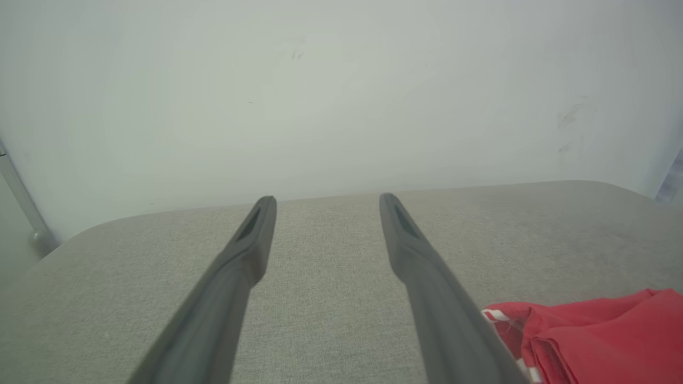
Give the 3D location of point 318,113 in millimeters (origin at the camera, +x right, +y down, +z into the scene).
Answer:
(-55, -159, 601)

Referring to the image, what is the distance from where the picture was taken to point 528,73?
0.642m

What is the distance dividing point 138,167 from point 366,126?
0.542 meters

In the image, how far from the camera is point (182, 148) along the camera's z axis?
0.589 metres

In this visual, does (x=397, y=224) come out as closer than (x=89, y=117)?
Yes

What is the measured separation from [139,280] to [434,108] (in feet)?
2.119

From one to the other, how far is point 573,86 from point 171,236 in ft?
3.198

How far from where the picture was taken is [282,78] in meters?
0.562

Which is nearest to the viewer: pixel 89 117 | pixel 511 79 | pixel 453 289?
pixel 453 289

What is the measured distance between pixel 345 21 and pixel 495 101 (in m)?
0.417

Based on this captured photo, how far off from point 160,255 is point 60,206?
0.532 meters

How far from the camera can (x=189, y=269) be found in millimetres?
308

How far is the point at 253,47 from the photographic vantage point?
532 mm

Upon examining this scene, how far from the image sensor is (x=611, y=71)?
0.673 meters

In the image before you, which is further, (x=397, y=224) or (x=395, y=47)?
(x=395, y=47)

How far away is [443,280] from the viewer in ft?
0.213

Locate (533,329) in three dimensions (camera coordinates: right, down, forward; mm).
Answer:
(140, 108, 187)

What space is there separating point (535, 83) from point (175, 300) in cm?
85.6

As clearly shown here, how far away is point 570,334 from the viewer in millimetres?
183

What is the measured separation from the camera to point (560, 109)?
2.276ft

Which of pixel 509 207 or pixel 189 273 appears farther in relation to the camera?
pixel 509 207

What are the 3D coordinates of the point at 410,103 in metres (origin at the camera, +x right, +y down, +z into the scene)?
(0.161, -0.190, 0.624)

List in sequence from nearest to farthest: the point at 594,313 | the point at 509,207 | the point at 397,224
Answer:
the point at 397,224
the point at 594,313
the point at 509,207
